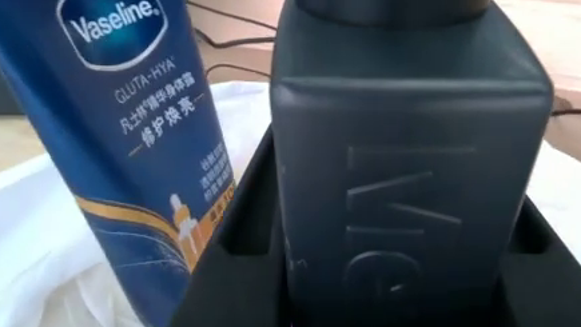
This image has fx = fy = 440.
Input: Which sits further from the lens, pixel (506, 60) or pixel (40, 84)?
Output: pixel (40, 84)
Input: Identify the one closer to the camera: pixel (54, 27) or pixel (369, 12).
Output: pixel (369, 12)
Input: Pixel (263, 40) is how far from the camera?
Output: 0.520m
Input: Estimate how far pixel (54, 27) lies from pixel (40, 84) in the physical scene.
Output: 0.017m
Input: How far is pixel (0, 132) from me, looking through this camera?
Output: 0.465m
